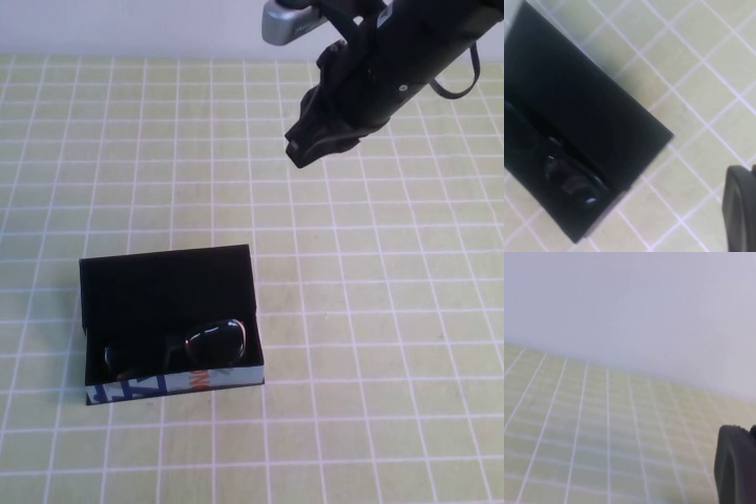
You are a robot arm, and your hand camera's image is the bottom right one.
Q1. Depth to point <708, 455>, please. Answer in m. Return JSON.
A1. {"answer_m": 0.546}

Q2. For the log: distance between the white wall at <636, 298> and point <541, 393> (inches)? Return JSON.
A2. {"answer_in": 11.8}

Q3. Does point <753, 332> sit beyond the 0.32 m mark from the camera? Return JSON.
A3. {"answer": true}

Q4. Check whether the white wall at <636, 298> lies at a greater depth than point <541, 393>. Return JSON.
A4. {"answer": true}

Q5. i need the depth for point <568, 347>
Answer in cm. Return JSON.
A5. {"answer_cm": 76.9}

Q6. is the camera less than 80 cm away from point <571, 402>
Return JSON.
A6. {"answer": true}

